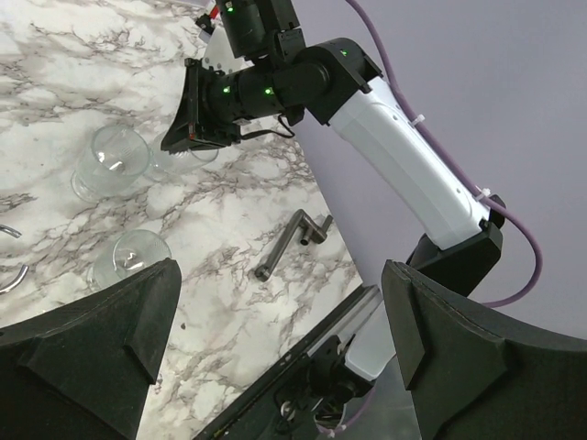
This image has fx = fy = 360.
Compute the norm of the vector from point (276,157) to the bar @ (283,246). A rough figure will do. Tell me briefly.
Roughly 8 inches.
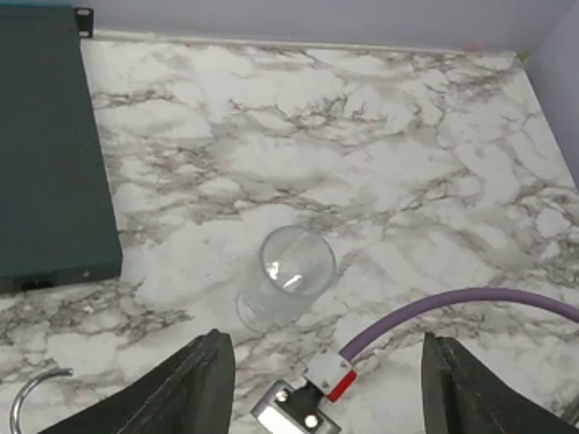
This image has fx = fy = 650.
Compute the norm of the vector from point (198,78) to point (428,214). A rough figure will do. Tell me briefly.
Roughly 12 inches.
